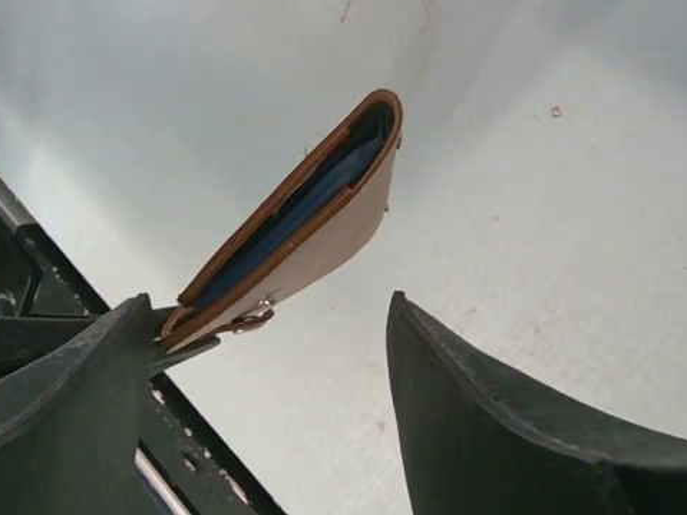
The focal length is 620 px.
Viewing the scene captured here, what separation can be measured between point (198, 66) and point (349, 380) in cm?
18.6

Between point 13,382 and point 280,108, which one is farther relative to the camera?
point 280,108

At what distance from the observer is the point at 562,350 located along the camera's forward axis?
256 millimetres

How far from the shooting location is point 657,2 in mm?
223

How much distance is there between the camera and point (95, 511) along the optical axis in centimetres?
9.4

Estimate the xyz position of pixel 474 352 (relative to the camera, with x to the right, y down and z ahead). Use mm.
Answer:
(22, 16, 111)

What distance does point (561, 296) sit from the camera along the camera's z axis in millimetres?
253

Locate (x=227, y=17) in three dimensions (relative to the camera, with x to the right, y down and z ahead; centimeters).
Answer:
(-6.1, -12.6, 31.6)

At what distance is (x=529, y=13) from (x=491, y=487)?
0.692 ft

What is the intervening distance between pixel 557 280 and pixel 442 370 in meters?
0.167

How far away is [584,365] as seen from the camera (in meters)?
0.253

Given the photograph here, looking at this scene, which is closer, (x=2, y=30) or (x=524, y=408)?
(x=524, y=408)

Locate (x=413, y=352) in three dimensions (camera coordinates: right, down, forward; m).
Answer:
(0.013, 0.018, 0.120)

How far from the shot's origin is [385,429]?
30.4 cm

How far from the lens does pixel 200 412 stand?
367mm

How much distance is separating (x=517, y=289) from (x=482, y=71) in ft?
0.294

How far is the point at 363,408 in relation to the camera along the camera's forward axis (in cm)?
30.7

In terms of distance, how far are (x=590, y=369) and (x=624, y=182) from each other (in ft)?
0.238

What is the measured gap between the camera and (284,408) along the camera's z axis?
33.3 cm

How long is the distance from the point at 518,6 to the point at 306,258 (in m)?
0.149

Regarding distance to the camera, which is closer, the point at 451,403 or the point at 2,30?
the point at 451,403

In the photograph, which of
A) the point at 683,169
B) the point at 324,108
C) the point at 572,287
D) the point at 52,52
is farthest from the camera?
the point at 52,52

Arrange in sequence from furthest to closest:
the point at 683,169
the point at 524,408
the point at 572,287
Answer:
1. the point at 572,287
2. the point at 683,169
3. the point at 524,408
